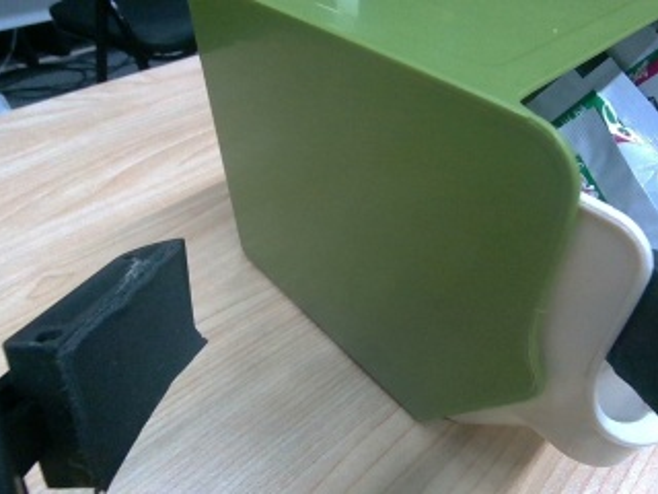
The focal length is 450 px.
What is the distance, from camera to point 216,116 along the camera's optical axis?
0.17 meters

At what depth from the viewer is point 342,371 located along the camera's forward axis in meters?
0.18

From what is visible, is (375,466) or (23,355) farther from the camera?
(375,466)

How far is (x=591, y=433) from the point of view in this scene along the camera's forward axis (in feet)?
0.31

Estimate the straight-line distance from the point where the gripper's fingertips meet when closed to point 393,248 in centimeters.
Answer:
1.3

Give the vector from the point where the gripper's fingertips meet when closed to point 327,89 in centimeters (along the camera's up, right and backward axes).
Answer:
(4.8, -1.6, -0.1)

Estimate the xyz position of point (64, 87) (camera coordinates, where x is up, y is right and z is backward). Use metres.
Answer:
(0.571, -0.942, -1.642)

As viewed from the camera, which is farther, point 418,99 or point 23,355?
point 418,99

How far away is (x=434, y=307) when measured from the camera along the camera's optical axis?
0.396 feet

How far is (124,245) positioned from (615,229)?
0.23 m

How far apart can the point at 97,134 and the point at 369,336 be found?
25.2 cm

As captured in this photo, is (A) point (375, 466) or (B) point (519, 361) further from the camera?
(A) point (375, 466)

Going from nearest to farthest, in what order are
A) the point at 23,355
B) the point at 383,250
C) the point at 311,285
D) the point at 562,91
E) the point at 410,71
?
the point at 23,355 → the point at 410,71 → the point at 383,250 → the point at 562,91 → the point at 311,285

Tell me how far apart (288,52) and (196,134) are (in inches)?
8.17

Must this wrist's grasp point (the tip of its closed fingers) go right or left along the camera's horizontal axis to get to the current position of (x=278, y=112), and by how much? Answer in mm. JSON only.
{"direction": "left", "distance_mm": 31}

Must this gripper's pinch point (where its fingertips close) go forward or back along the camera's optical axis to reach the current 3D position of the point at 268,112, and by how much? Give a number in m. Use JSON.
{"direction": "forward", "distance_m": 0.029}

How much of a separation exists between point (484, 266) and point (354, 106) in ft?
0.16

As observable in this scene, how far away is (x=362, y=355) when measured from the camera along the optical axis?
0.17 meters

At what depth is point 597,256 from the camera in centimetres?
7.4

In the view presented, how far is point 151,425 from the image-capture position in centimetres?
17.0

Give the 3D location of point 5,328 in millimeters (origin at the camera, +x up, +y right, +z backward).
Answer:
(-36, -141, -202)

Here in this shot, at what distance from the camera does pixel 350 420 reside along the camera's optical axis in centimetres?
16.9

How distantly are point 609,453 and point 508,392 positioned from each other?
0.03m

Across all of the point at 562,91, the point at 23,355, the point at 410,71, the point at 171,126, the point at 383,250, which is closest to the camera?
the point at 23,355

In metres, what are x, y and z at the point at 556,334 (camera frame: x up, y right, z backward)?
(-0.018, 0.047, -0.090)

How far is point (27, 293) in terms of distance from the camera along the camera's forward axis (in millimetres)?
216
